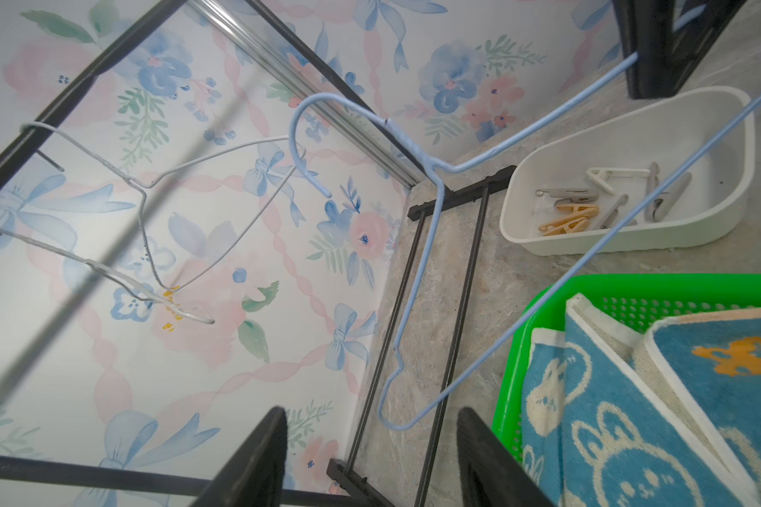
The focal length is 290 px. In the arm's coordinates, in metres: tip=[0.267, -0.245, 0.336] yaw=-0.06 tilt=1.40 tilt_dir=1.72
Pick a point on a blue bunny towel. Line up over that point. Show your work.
Blue bunny towel: pixel (612, 450)
Where the gripper would land: (612, 496)
Error right in the image ≈ 0.011 m
Error up in the image ≈ 0.021 m
Image right, in the arm's axes = (cos(yaw), sin(yaw)) = (cos(-0.06), sin(-0.06)) = (0.998, -0.060)
Image up, in the arm's axes = (-sin(yaw), cos(yaw)) = (0.060, 0.998)
Move = error right × image right + error up × image up = 0.011 × (0.998, -0.060) + 0.021 × (0.060, 0.998) = (0.012, 0.020) m
Goal = tip + move = (0.267, -0.245) + (0.012, 0.020) = (0.279, -0.225) m
Length of the move = √(0.012² + 0.020²) = 0.023 m
Lined up before the move (within 0.02 m)? 0.023 ≥ 0.02, so no
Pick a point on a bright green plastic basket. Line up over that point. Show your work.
Bright green plastic basket: pixel (641, 299)
Where the gripper would land: (612, 496)
Error right in the image ≈ 0.073 m
Error up in the image ≈ 0.126 m
Image right, in the arm's axes = (cos(yaw), sin(yaw)) = (cos(-0.06), sin(-0.06)) = (0.998, -0.060)
Image up, in the arm's axes = (-sin(yaw), cos(yaw)) = (0.060, 0.998)
Move = error right × image right + error up × image up = 0.073 × (0.998, -0.060) + 0.126 × (0.060, 0.998) = (0.080, 0.121) m
Goal = tip + move = (0.267, -0.245) + (0.080, 0.121) = (0.347, -0.124) m
Length of the move = √(0.080² + 0.121²) = 0.145 m
Lined up before the move (within 0.02 m)? 0.145 ≥ 0.02, so no
